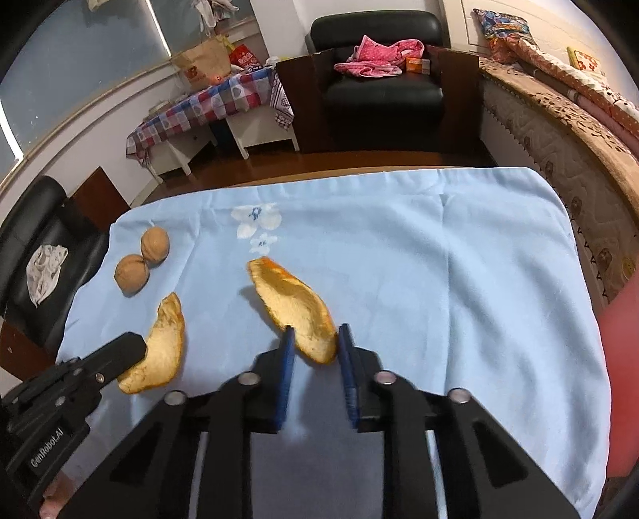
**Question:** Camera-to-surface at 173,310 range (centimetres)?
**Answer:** 11.9 centimetres from the camera.

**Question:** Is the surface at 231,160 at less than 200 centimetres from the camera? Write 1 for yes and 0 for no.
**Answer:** 1

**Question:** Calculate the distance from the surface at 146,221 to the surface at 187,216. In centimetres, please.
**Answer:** roughly 7.3 centimetres

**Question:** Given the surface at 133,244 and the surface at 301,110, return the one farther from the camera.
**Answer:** The surface at 301,110 is further.

